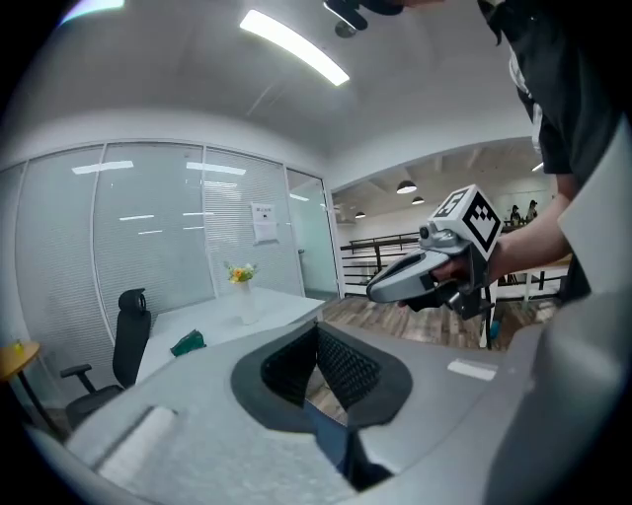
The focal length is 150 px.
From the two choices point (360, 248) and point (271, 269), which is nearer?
point (271, 269)

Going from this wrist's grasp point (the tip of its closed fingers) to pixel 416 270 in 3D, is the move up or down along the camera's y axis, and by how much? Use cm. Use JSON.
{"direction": "up", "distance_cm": 3.1}

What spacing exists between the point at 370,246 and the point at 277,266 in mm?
1649

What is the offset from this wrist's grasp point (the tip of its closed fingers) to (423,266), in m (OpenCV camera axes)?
(0.115, -0.035, 0.035)

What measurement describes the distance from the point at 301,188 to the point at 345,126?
1.59 m

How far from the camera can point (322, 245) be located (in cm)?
269.4

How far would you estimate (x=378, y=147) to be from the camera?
6.583 ft

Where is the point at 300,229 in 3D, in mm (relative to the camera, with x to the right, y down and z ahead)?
(-209, -343, 2347)

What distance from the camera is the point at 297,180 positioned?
7.788 feet

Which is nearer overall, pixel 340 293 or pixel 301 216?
pixel 301 216

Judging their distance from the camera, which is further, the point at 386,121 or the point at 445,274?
the point at 386,121

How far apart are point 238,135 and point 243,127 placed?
0.20 meters

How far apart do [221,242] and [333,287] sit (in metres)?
2.11

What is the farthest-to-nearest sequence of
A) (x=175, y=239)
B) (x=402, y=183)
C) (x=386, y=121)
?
(x=402, y=183), (x=386, y=121), (x=175, y=239)

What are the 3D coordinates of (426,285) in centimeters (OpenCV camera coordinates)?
(12.2, 3.8, 13.7)

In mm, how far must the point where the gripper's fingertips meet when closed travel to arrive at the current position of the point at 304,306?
838

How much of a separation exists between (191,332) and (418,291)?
78.4 cm

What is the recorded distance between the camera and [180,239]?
1.11 m

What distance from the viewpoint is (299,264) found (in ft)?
7.05

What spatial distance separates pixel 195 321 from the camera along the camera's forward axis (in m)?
0.78

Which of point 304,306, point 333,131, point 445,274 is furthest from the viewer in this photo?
point 333,131

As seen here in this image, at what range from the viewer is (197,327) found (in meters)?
0.69

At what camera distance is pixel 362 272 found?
2807 millimetres

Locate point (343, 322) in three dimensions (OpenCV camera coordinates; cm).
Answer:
(40.6, 98.9, 191.1)

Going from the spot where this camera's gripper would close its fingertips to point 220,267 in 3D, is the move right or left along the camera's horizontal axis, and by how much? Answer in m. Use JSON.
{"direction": "left", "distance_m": 0.959}

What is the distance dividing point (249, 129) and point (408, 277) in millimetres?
2559

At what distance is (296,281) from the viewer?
2069 mm
